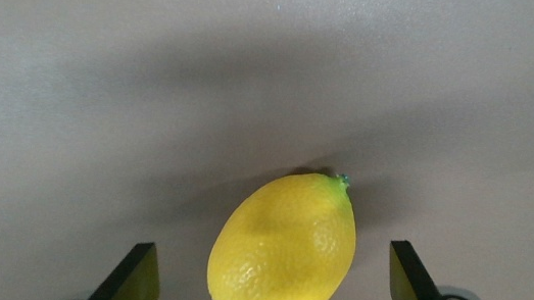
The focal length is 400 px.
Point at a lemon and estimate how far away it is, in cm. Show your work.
Position in the image: (283, 250)
Edges: (236, 210), (337, 286)
Size in the image = √((337 - 236)² + (286 - 210)²) = 126 px
Physical size ≈ 6.2 cm
Depth = focal length · physical size / size in the image = 400 · 6.2 / 126 = 19.7 cm
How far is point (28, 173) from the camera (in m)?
0.230
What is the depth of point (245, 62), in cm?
21.6
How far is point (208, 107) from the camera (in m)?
0.221
